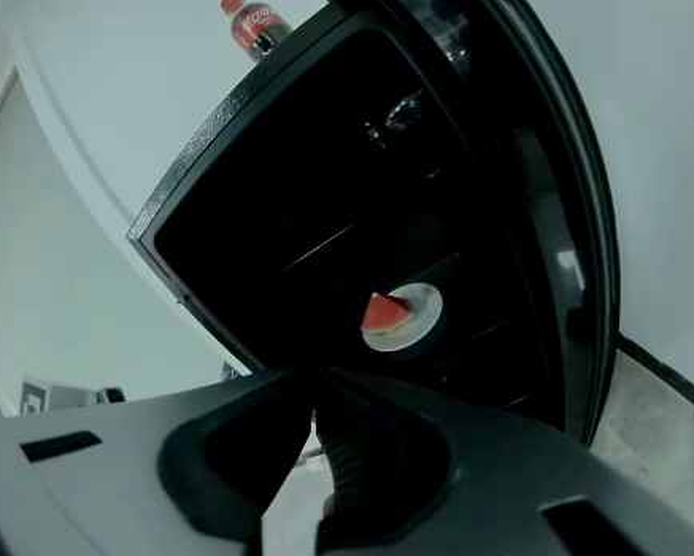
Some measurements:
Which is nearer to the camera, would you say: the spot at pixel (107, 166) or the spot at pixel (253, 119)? the spot at pixel (253, 119)
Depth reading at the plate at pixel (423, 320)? about 38.9 cm
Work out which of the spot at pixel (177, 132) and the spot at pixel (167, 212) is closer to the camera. the spot at pixel (167, 212)
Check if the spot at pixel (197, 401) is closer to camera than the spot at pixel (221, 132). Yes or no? yes
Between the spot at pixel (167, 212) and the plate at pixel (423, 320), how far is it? about 38.5 cm
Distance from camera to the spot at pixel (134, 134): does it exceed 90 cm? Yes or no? no
